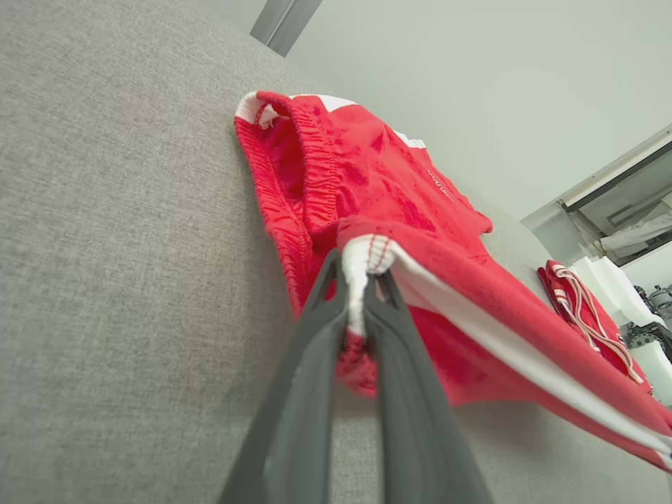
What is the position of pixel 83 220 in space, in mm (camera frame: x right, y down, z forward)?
(-94, -12, 126)

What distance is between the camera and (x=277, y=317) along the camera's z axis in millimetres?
157

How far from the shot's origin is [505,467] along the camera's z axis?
209mm

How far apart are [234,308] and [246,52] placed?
0.784ft

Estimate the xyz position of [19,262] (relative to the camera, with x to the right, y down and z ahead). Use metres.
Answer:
(-0.101, 0.004, 0.108)

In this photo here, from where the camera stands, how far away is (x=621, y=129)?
889 mm

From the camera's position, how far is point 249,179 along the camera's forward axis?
19.0 centimetres

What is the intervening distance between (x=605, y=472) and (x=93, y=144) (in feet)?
1.50

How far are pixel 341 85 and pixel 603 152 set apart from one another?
2.690 feet

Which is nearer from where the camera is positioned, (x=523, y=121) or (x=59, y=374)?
(x=59, y=374)

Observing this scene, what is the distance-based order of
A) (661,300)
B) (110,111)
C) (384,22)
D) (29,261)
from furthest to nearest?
(661,300), (384,22), (110,111), (29,261)

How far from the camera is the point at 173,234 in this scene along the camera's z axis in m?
0.15

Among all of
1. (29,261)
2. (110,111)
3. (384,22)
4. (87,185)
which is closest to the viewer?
(29,261)

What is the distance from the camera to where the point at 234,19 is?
56.7 cm

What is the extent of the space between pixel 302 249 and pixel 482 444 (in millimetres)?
164

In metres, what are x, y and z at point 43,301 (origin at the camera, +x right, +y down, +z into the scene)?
(-0.093, 0.016, 0.107)

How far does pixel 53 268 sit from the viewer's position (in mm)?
113

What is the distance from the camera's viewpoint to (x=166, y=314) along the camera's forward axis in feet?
0.42

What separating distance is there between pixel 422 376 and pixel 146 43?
0.787ft

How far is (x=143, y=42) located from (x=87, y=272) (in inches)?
6.22

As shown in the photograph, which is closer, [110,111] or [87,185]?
[87,185]

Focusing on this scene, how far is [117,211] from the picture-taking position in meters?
0.14

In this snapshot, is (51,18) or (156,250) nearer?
(156,250)
